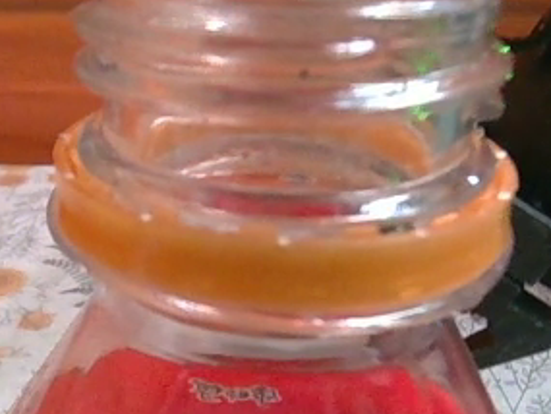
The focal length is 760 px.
Which one is more in the foreground, pixel 167,337 or pixel 542,233? Tell me briefly.

Should be pixel 167,337.

Please report the distance between the lens and pixel 31,130. Answer in a sentence.

The depth is 67.8 cm.

Along the viewing direction, how far away is pixel 403,393? Answer in a sentence.

Pixel 403,393 sits about 7.9 cm away.

What depth does the camera see pixel 501,331 at? Tell me briefly.

Looks like 25.2 cm.

Estimate how far from the lens pixel 364,273 is. Tell me briefly.

7.8 cm from the camera.

From the camera, how far is pixel 532,45? Answer in a sentence.

It's roughly 26.1 cm from the lens.

